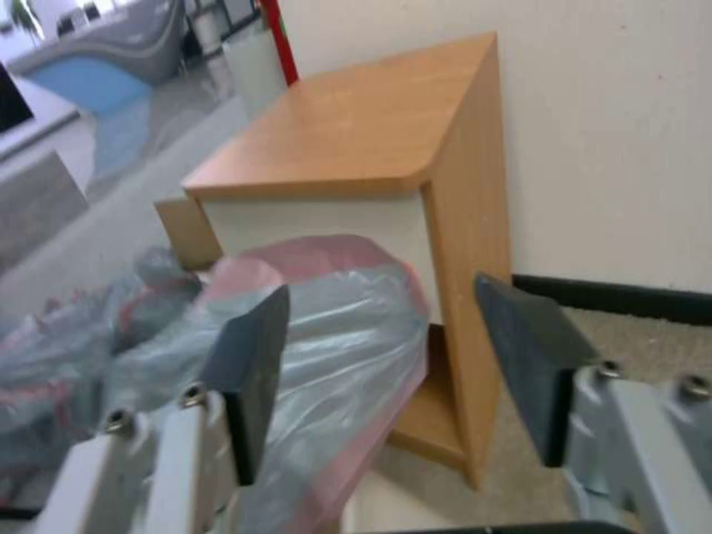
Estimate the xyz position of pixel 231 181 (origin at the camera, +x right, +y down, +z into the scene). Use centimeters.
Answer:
(-17.4, -9.1, 50.1)

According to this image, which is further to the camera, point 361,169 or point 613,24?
point 613,24

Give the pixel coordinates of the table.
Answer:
[356,126]

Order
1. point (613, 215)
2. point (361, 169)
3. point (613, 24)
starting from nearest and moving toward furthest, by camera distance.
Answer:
point (361, 169) < point (613, 24) < point (613, 215)

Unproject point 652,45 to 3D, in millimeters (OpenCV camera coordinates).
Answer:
(426, -240, 513)

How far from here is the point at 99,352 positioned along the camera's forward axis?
2.809 ft

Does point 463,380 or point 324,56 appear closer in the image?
point 463,380

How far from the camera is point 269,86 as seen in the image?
112.8cm

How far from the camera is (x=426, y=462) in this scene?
64.4cm

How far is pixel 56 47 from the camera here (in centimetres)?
354.0

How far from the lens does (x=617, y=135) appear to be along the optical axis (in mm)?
589

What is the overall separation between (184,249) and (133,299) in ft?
1.67

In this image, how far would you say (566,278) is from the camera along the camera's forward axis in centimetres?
76.4

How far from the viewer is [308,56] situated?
76.7cm

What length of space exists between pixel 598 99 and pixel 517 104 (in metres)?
0.12

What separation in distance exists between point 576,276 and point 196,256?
1164 millimetres

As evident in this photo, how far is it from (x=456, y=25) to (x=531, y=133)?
0.648 ft

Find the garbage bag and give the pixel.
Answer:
[334, 334]

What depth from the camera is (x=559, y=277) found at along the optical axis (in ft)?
2.53
